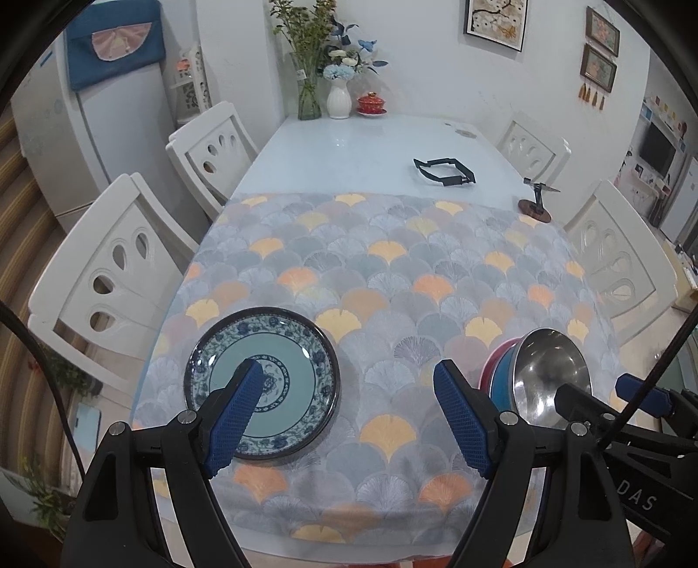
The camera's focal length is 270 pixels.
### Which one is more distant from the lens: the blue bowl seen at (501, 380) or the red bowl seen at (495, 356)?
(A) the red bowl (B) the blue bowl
A

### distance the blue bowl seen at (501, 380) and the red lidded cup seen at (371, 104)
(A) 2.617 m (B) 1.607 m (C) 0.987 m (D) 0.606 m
C

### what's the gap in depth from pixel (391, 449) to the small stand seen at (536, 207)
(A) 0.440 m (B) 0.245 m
B

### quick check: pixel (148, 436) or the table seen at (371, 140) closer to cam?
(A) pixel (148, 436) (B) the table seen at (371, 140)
A

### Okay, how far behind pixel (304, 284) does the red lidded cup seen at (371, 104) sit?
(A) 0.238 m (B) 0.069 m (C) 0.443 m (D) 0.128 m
C

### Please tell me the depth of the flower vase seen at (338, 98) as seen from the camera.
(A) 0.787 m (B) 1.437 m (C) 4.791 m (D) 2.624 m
A

